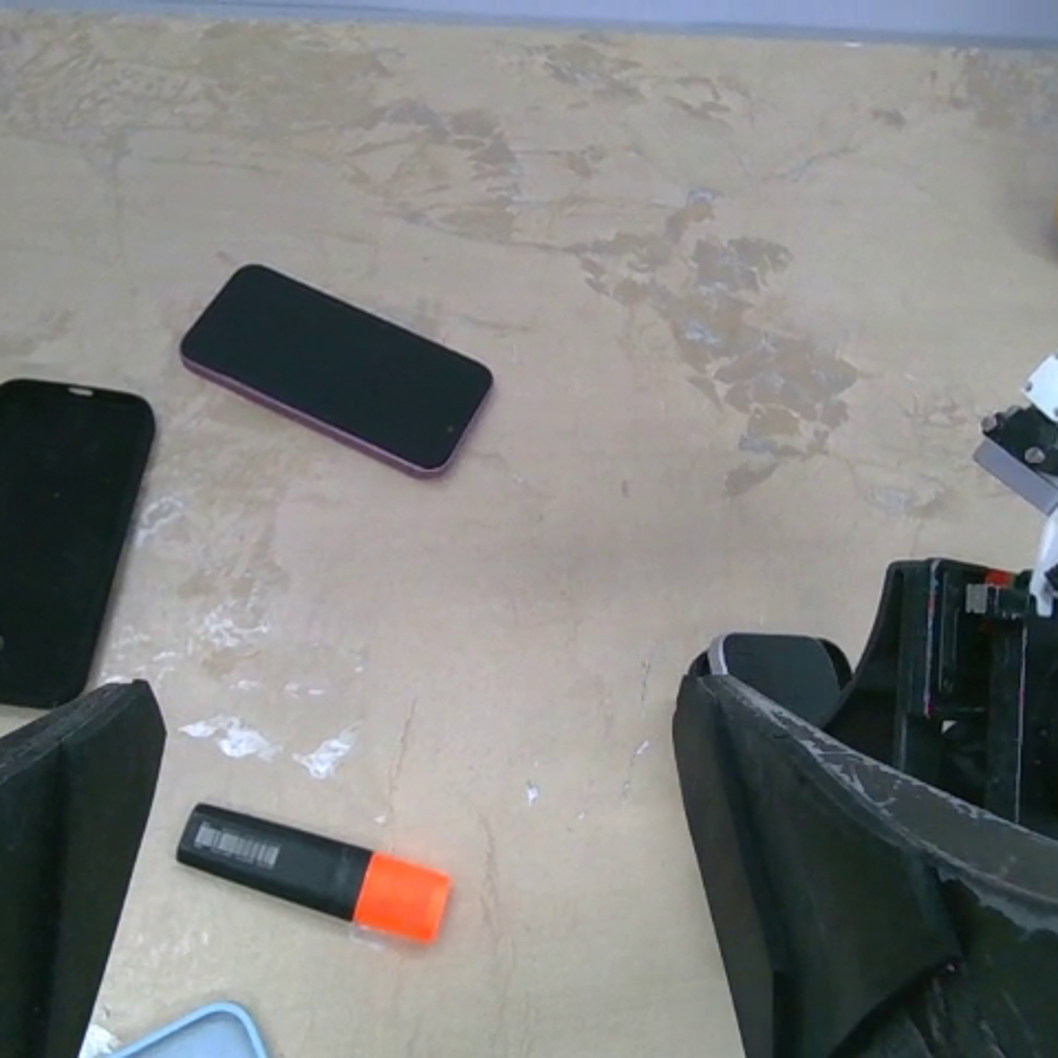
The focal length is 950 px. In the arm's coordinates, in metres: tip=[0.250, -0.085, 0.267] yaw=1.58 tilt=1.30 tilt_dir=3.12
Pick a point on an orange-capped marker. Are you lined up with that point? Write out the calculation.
Orange-capped marker: pixel (342, 880)
Going straight down, the gripper lands at: (378, 882)
Error right in the picture ≈ -0.014 m
Error up in the picture ≈ 0.001 m
Picture right, in the arm's axes = (cos(yaw), sin(yaw)) = (cos(1.58), sin(1.58)) = (-0.009, 1.000)
Picture up, in the arm's axes = (-sin(yaw), cos(yaw)) = (-1.000, -0.009)
Move = error right * picture right + error up * picture up = -0.014 * (-0.009, 1.000) + 0.001 * (-1.000, -0.009) = (-0.001, -0.014) m
New position = tip + move = (0.250, -0.085) + (-0.001, -0.014) = (0.249, -0.099) m
Length of the move = sqrt((-0.001)^2 + (-0.014)^2) = 0.014 m
Lined up (within 0.02 m)? 0.014 < 0.02, so yes
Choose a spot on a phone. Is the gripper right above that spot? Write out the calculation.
Phone: pixel (283, 342)
Going straight down, the gripper lands at: (378, 882)
Error right in the picture ≈ -0.060 m
Error up in the picture ≈ 0.253 m
Picture right, in the arm's axes = (cos(yaw), sin(yaw)) = (cos(1.58), sin(1.58)) = (-0.009, 1.000)
Picture up, in the arm's axes = (-sin(yaw), cos(yaw)) = (-1.000, -0.009)
Move = error right * picture right + error up * picture up = -0.060 * (-0.009, 1.000) + 0.253 * (-1.000, -0.009) = (-0.252, -0.062) m
New position = tip + move = (0.250, -0.085) + (-0.252, -0.062) = (-0.002, -0.147) m
Length of the move = sqrt((-0.252)^2 + (-0.062)^2) = 0.260 m
Lined up (within 0.02 m)? 0.260 >= 0.02, so no
